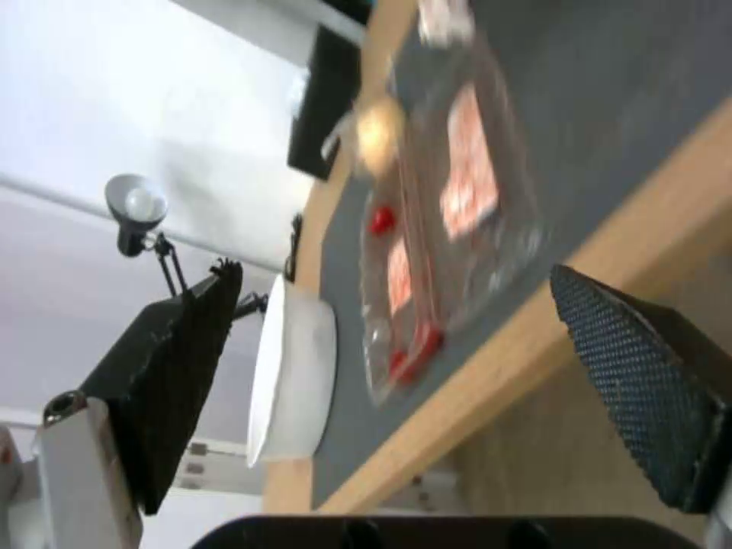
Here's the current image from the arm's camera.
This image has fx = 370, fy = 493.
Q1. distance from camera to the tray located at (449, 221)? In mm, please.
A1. roughly 337 mm

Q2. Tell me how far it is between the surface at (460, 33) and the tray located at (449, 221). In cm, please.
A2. roughly 15.2 cm

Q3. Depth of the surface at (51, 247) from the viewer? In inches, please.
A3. roughly 43.4 in

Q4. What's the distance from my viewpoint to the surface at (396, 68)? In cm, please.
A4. roughly 56.3 cm

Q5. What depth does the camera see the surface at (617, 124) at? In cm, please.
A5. roughly 20.5 cm

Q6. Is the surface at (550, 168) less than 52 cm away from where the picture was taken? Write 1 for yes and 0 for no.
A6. 1

